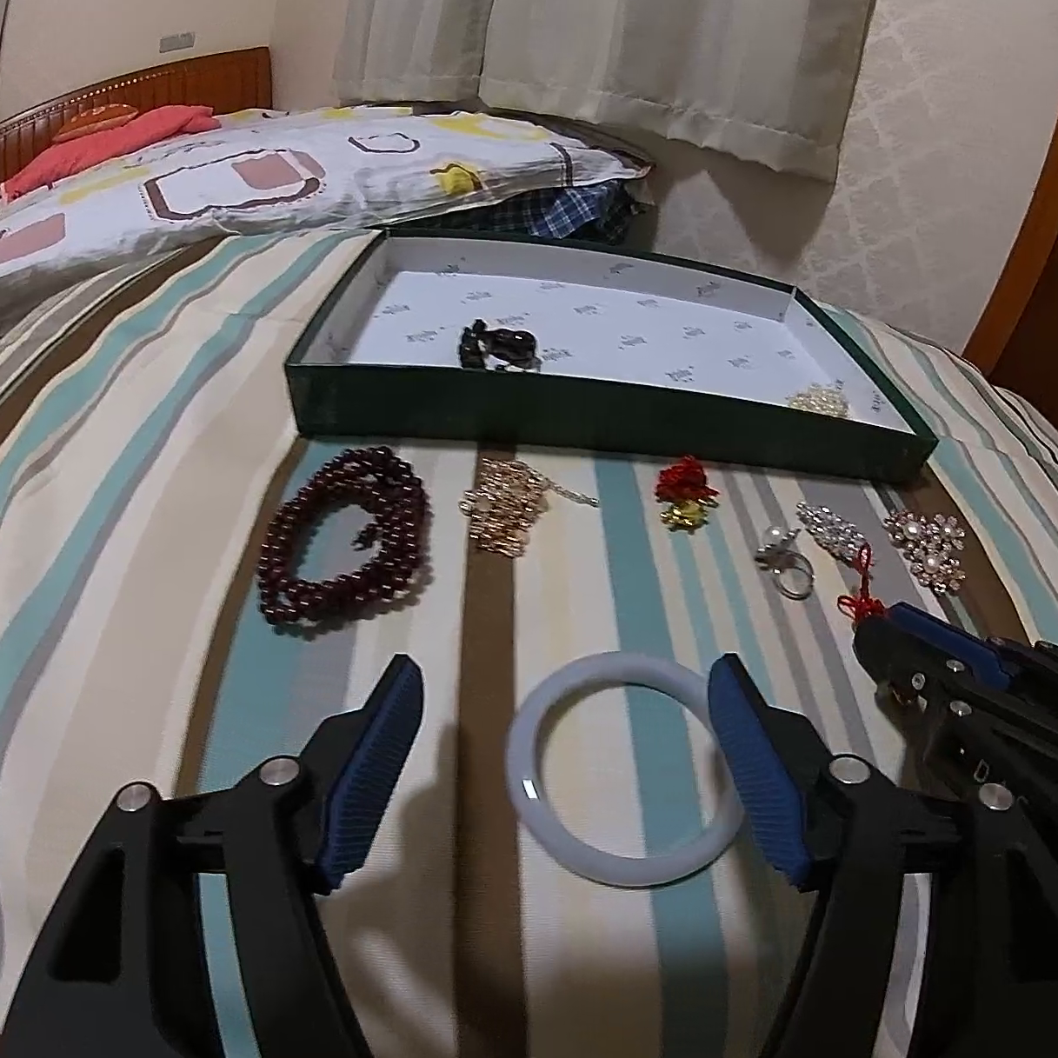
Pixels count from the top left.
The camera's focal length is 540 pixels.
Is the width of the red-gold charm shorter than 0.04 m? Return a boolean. true
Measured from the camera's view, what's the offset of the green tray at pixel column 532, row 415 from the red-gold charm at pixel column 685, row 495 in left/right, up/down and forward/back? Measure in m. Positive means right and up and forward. (-0.063, 0.033, 0.001)
